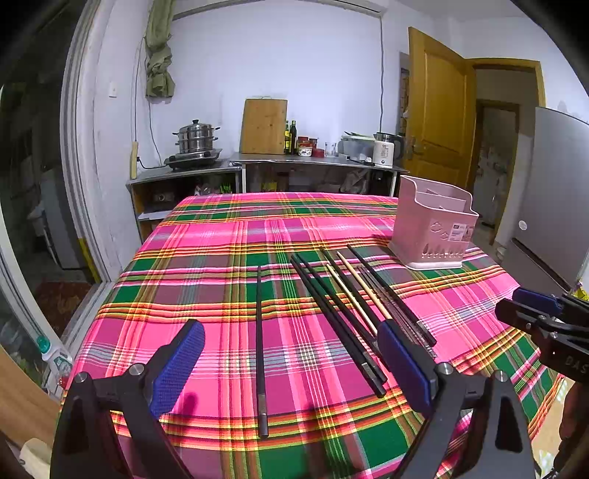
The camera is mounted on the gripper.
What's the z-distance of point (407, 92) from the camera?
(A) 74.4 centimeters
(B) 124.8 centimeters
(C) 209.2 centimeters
(B) 124.8 centimeters
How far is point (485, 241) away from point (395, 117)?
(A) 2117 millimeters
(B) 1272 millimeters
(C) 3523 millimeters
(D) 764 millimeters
(A) 2117 millimeters
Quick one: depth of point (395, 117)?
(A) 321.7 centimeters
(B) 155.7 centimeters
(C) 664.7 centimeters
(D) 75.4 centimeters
(B) 155.7 centimeters
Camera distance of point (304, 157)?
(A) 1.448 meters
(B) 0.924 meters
(A) 1.448 meters
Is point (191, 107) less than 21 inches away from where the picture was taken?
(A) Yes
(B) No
(B) No
